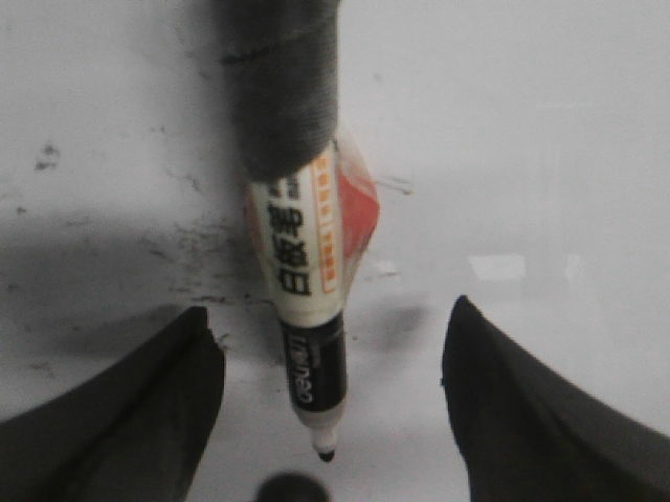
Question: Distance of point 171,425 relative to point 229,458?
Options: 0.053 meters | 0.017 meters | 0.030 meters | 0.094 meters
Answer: 0.094 meters

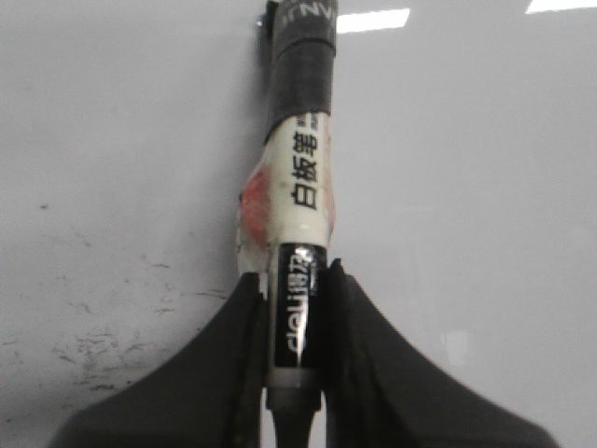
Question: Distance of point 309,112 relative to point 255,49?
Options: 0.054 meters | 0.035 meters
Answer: 0.035 meters

